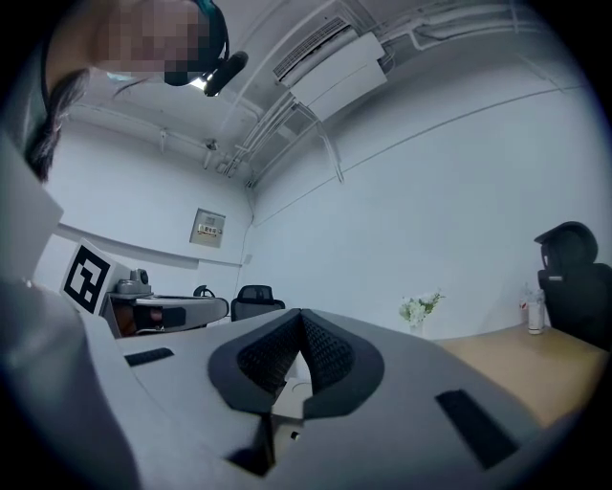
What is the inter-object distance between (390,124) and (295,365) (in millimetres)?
2441

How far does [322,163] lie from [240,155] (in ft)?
4.695

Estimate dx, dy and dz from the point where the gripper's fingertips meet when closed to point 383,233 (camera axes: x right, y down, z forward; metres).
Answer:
(0.571, -0.111, 0.813)

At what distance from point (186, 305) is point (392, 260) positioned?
101.2cm

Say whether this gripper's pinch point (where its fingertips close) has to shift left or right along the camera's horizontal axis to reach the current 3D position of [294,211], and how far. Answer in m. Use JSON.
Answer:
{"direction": "left", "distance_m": 0.095}

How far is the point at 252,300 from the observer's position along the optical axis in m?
1.269

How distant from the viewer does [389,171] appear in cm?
95.2

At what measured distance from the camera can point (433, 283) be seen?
2.083 feet

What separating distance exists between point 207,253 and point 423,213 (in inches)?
98.22

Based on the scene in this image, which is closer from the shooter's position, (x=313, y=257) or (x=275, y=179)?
(x=313, y=257)

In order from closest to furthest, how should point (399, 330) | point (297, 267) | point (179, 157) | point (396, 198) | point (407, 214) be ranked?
point (399, 330) < point (407, 214) < point (396, 198) < point (297, 267) < point (179, 157)

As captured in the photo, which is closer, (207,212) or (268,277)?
(268,277)

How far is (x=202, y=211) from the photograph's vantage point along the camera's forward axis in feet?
6.447

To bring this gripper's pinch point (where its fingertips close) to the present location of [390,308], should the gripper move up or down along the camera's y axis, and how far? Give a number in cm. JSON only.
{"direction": "down", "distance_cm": 37.3}

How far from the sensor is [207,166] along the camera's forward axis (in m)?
2.055

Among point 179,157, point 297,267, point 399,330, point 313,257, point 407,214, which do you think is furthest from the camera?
point 179,157

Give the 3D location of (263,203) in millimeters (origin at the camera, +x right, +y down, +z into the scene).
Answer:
(-669, -652, 2374)

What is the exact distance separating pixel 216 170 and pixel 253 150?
81.9cm

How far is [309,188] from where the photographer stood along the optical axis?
159.2 centimetres

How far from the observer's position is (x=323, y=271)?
1223 millimetres

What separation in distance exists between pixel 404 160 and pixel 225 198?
2546 millimetres

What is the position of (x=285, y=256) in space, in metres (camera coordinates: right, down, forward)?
(-0.198, 0.180, 1.646)

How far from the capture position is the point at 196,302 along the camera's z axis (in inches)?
4.70

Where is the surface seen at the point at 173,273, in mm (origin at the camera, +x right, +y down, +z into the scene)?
(-1778, 439, 1570)

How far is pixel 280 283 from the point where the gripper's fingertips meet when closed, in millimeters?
1581

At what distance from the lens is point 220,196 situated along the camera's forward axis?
2222 millimetres
